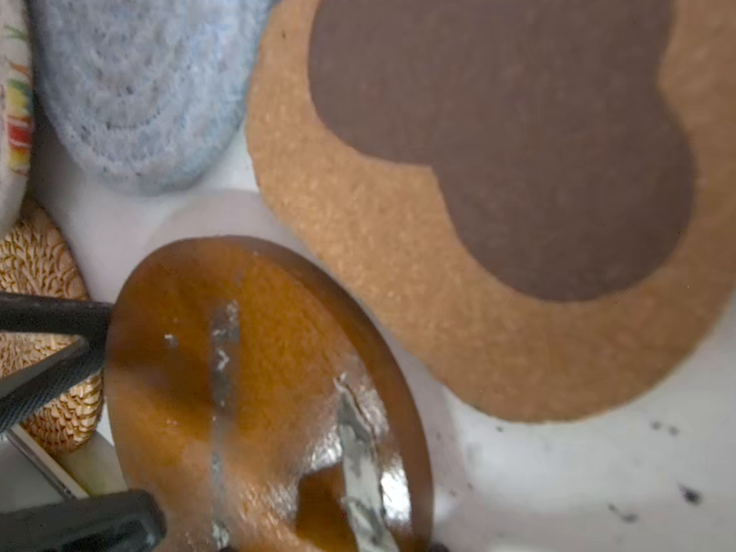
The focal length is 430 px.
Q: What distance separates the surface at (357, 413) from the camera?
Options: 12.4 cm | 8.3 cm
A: 8.3 cm
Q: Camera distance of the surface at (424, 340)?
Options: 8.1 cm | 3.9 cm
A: 8.1 cm
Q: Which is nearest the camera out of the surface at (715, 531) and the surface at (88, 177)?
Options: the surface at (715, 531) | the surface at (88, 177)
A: the surface at (715, 531)
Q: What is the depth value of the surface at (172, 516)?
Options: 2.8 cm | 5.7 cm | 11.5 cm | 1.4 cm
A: 11.5 cm
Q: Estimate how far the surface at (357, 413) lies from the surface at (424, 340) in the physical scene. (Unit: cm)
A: 1.9 cm.
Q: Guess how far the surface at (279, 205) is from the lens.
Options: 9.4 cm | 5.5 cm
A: 9.4 cm
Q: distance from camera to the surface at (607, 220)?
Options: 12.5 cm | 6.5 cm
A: 6.5 cm
